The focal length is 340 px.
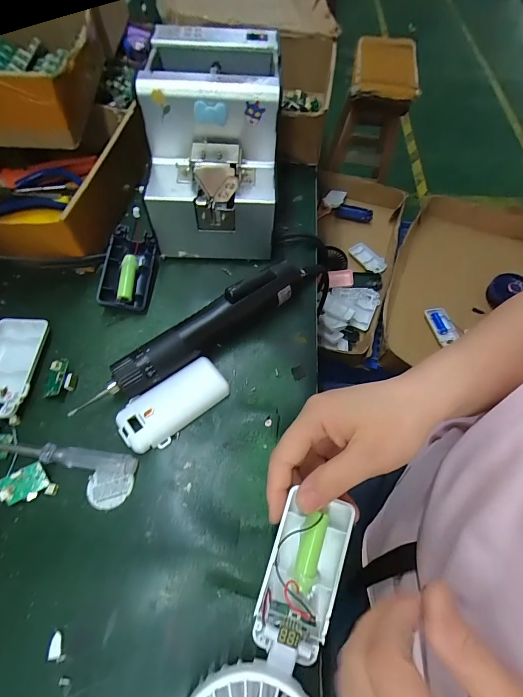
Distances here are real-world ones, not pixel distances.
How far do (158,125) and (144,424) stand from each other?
0.265 meters

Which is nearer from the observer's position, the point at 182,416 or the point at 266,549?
the point at 266,549

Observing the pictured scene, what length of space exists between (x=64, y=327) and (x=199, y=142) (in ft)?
0.714

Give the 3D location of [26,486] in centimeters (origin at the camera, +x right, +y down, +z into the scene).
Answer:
(-17.6, 10.4, 25.8)

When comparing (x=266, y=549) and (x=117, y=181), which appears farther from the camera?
(x=117, y=181)

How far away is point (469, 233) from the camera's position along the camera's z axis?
877 mm

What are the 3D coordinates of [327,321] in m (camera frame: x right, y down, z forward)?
(0.130, -0.053, 0.675)

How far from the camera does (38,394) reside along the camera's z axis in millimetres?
301

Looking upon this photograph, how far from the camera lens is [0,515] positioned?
25.4 cm

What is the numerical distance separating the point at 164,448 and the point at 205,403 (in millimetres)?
49

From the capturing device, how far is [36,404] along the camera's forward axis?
29.7 centimetres

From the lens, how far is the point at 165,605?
23.2 cm

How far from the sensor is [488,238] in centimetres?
87.7

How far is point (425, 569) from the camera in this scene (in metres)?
0.266

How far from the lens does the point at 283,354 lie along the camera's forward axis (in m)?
0.328

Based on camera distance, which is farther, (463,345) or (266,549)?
(463,345)

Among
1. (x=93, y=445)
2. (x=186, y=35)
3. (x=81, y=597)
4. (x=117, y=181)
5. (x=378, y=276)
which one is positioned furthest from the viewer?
(x=378, y=276)

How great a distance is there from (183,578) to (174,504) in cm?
4.8

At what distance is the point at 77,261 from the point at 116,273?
1.65 inches

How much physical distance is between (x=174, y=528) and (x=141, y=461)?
2.29 inches

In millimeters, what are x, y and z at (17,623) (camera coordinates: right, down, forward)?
(-161, 181, 226)

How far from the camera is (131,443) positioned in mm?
276

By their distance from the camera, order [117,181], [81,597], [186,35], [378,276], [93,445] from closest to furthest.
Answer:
[81,597]
[93,445]
[186,35]
[117,181]
[378,276]
